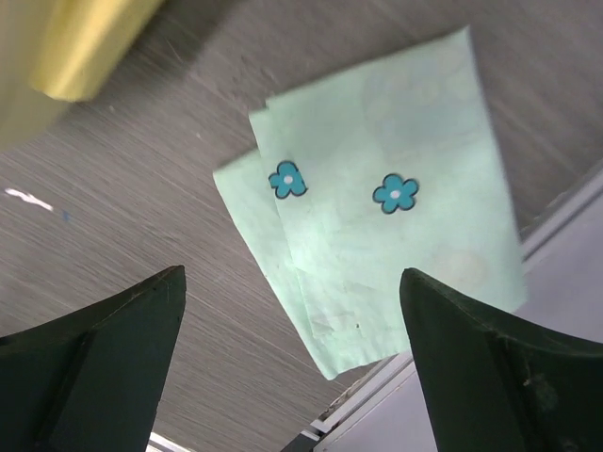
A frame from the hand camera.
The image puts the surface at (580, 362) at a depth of 5.4 centimeters.
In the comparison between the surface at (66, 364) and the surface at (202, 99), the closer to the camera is the surface at (66, 364).
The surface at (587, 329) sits 21.8 centimeters from the camera.
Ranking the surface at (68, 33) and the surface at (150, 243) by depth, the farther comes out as the surface at (150, 243).
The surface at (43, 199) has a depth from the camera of 25.0 centimeters.
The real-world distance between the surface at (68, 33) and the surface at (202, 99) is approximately 9.5 centimeters.
